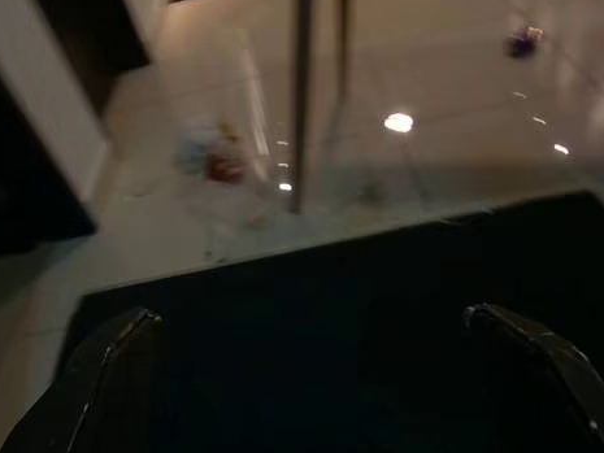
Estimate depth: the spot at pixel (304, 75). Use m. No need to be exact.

1.10 m

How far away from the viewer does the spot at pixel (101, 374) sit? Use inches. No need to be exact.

3 in

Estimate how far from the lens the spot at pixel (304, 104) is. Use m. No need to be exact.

1.14 m

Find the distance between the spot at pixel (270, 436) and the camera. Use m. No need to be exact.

0.89 m

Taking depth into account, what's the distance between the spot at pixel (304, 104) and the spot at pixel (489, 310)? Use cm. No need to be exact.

106 cm

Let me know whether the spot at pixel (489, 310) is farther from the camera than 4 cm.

yes

